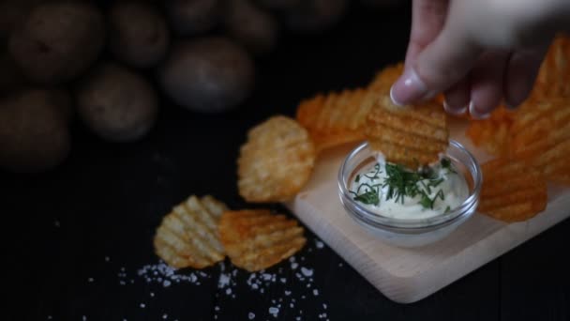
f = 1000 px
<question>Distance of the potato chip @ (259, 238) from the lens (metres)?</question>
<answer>About 0.61 m.</answer>
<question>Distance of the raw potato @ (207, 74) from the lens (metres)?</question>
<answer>About 0.71 m.</answer>
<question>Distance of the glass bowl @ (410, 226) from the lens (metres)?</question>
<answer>About 0.56 m.</answer>
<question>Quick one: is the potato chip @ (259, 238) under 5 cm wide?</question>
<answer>yep</answer>
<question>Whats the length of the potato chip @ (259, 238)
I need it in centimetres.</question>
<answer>Best guess, 5 cm.</answer>
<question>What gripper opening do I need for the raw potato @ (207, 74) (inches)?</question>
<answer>It measures about 3 in.</answer>
